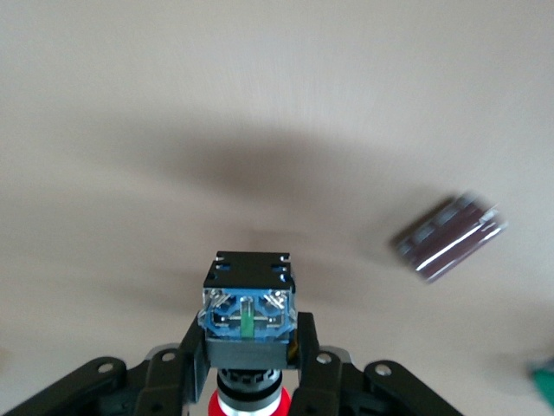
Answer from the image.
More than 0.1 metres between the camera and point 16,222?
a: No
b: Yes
b
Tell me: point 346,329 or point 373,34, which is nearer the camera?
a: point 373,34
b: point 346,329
a
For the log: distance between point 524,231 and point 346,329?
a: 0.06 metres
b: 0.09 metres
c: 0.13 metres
c
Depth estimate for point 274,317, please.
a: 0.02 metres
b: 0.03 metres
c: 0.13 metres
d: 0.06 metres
c
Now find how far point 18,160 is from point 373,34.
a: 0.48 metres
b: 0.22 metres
b
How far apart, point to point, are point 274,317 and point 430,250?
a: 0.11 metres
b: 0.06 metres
a
